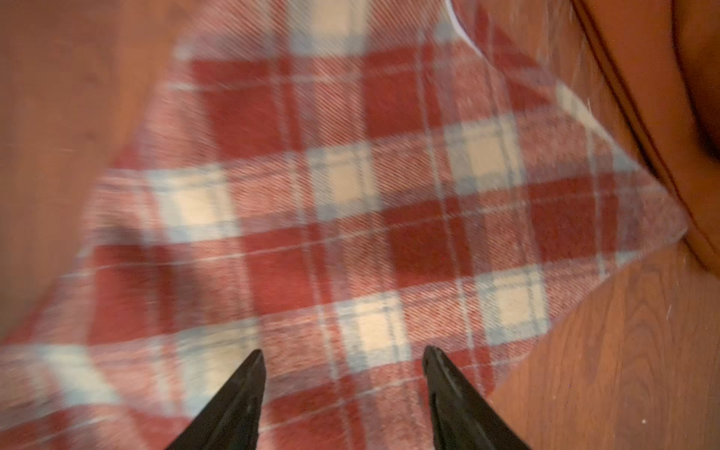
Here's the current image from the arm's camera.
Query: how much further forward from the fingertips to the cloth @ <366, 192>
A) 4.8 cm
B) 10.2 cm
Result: B
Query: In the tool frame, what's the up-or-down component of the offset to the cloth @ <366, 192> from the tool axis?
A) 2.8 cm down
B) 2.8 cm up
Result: B
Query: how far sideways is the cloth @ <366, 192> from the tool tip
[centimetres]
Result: 0.8 cm right
